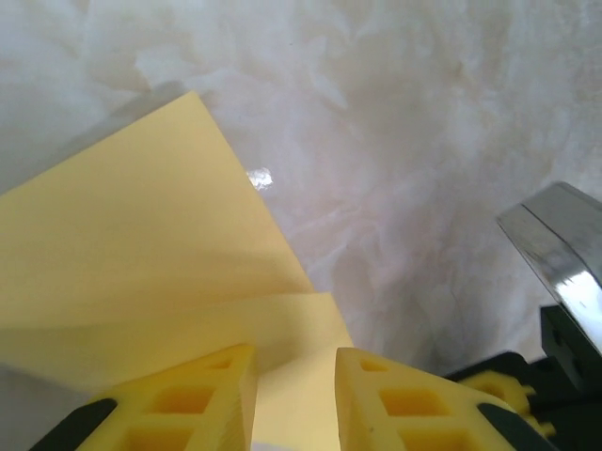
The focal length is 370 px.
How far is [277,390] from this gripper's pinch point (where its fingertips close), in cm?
2.5

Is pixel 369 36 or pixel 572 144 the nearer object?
pixel 369 36

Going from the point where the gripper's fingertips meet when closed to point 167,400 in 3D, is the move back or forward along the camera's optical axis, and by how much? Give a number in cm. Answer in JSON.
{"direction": "back", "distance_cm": 2.3}

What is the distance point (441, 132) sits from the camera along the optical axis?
17.0cm

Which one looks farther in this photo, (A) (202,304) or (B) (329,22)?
(B) (329,22)

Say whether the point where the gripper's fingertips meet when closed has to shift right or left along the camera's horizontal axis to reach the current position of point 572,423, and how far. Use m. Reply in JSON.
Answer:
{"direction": "right", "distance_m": 0.078}

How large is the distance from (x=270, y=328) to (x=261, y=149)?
0.179 feet

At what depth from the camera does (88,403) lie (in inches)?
2.49

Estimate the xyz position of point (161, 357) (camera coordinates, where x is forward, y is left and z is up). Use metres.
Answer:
(0.093, 0.034, -0.033)

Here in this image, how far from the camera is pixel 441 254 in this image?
6.78 inches

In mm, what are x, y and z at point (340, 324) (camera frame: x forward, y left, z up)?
(133, -16, -34)

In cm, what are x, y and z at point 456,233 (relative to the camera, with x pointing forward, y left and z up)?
(18.0, -7.9, -0.2)

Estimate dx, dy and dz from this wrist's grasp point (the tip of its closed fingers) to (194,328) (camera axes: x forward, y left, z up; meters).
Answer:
(0.005, 0.028, 0.008)

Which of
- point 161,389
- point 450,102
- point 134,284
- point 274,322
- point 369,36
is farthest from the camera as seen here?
point 450,102

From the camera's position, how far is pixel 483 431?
0.06 meters

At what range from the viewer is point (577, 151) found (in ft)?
0.91

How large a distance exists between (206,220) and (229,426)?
0.06 meters

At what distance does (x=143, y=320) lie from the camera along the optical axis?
0.302 ft

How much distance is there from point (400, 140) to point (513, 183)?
0.10m

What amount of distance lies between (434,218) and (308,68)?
0.291 feet

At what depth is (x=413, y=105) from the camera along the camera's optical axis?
158 millimetres

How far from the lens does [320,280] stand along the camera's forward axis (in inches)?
5.06

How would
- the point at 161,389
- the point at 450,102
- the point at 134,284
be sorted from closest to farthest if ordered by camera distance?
the point at 161,389, the point at 134,284, the point at 450,102

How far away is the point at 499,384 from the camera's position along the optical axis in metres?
0.12

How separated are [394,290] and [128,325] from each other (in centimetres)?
10.3

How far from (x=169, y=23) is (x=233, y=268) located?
0.07 metres

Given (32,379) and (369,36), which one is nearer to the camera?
(32,379)
